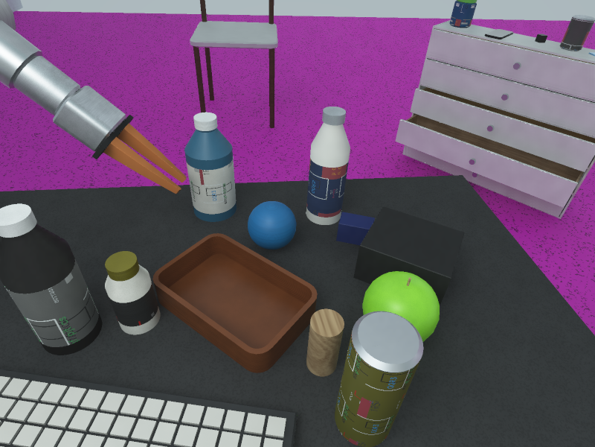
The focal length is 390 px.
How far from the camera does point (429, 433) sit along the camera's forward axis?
37.0 centimetres

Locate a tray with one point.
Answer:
(236, 300)

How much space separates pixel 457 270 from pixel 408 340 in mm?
283

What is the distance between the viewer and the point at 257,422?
0.354 m

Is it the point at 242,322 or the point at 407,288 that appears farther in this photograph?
the point at 242,322

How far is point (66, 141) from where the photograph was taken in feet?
6.725

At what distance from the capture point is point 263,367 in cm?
40.5

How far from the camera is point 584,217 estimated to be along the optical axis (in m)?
1.729

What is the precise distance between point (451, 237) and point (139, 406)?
0.397m

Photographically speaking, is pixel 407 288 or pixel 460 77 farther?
pixel 460 77

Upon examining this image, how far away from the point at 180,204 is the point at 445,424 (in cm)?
46.6

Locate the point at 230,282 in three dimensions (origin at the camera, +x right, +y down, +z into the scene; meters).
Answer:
(-0.084, 0.075, 0.499)

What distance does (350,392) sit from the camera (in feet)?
1.036

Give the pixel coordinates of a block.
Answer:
(353, 228)

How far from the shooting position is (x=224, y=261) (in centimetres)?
52.7

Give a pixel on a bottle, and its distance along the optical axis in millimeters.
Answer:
(46, 283), 355 millimeters

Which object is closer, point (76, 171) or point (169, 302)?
point (169, 302)

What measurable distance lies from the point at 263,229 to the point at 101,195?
302 mm

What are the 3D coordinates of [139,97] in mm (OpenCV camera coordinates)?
(-1007, -798, 2516)

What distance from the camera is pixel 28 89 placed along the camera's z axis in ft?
1.398
